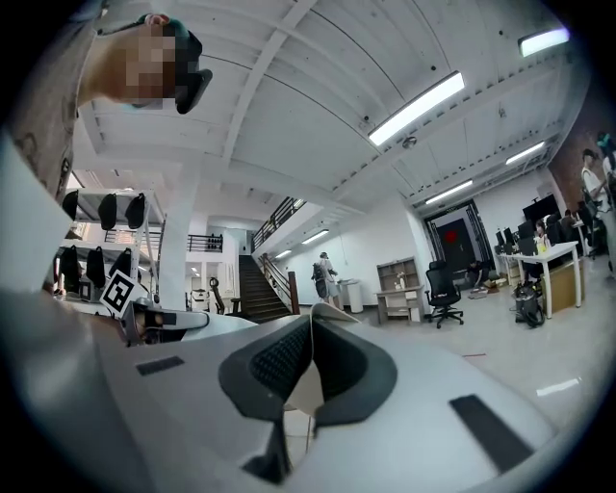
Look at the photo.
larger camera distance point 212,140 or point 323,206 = Point 323,206
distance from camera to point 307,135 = 162 centimetres
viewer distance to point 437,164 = 220 centimetres
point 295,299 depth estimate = 380 centimetres
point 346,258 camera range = 413 centimetres
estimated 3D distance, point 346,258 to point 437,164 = 323 centimetres
